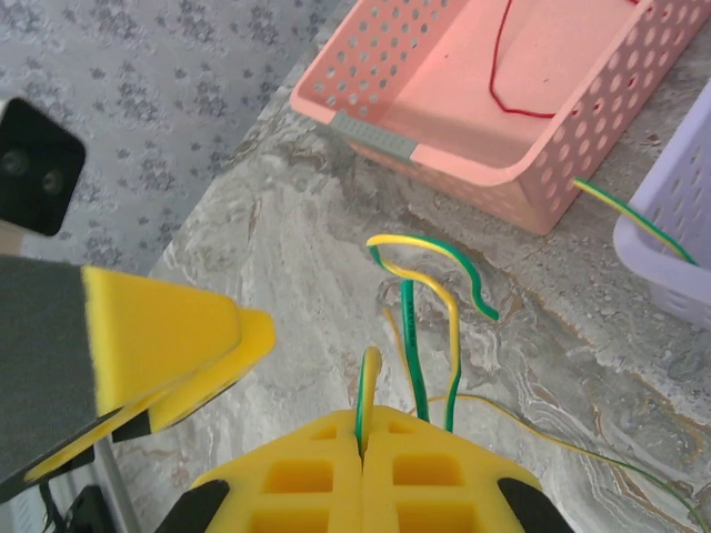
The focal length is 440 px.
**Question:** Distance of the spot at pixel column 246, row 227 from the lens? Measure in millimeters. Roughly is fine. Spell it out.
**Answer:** Four hundred forty-two millimetres

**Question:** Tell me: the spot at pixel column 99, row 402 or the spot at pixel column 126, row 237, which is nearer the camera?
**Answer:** The spot at pixel column 99, row 402

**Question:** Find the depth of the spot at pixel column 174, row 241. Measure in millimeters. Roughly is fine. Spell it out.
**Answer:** Five hundred seven millimetres

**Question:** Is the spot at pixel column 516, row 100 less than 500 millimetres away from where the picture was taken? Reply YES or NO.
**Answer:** YES

